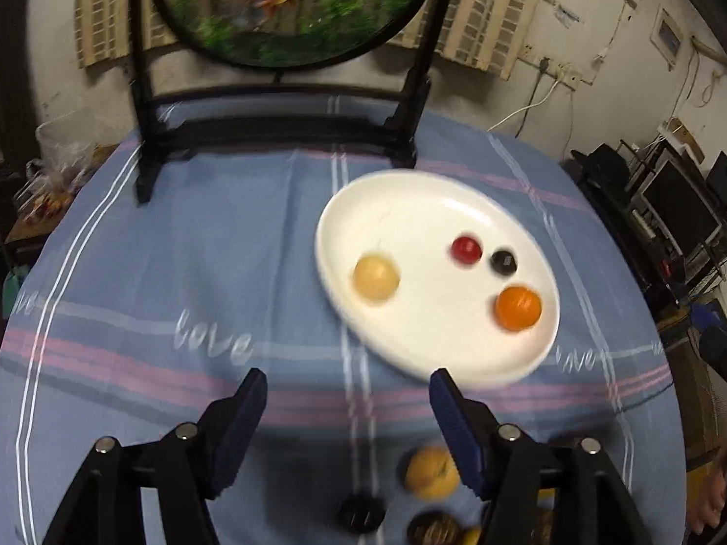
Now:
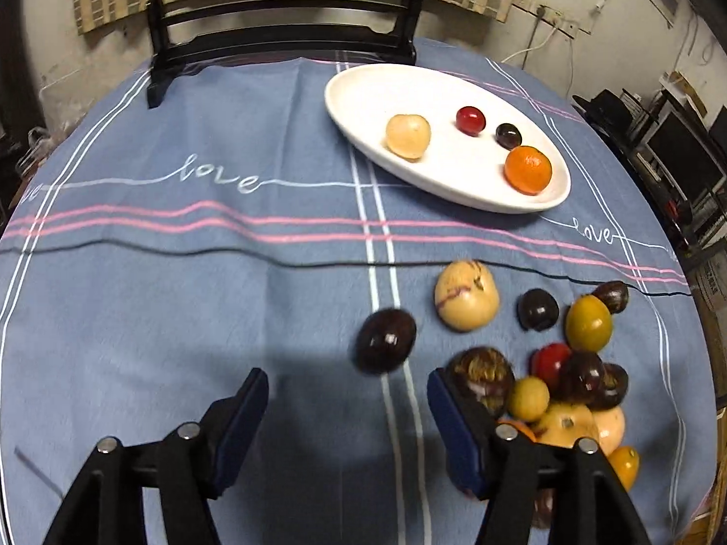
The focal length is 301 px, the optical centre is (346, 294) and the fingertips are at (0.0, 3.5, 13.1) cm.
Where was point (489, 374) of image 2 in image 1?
[442, 535]
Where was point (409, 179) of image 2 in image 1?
[394, 364]
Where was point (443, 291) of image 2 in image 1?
[411, 478]
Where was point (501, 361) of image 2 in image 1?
[453, 525]
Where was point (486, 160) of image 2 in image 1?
[477, 300]
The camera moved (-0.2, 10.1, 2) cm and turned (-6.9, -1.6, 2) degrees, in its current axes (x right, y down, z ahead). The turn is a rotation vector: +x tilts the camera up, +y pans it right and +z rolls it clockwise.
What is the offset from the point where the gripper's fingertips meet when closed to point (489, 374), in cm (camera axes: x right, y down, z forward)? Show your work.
In image 1: (442, 535)
Lens distortion: too large to triangulate
Depth ≈ 14.1 cm
Right of the camera ≈ 7.5 cm
Down from the camera ≈ 4.2 cm
From the fingertips = (right, down, depth) - fingertips = (7.5, 4.2, 14.1) - (0.0, 3.5, 13.1) = (7.5, 0.7, 1.0) cm
Between the fingers? no
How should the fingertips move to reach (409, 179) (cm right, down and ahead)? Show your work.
In image 1: (394, 364)
Lens distortion: too large to triangulate
Depth ≈ 19.5 cm
Right of the camera ≈ 4.4 cm
Down from the camera ≈ -7.9 cm
From the fingertips = (right, down, depth) - fingertips = (4.4, -7.9, 19.5) - (0.0, 3.5, 13.1) = (4.4, -11.4, 6.4) cm
Between the fingers? no
